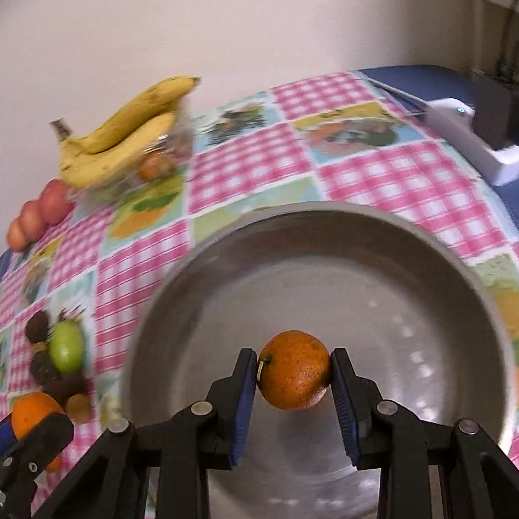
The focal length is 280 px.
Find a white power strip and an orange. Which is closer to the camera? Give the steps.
White power strip: at (450, 116), depth ~ 20.7 cm
Orange: at (295, 369), depth ~ 10.1 cm
Compare the depths: 10.1 < 20.7
Closer to the camera: orange
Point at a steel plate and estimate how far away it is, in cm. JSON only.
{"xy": [358, 277], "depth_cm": 18.1}
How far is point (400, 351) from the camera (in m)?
0.16
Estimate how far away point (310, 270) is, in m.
0.19
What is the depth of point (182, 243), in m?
0.23
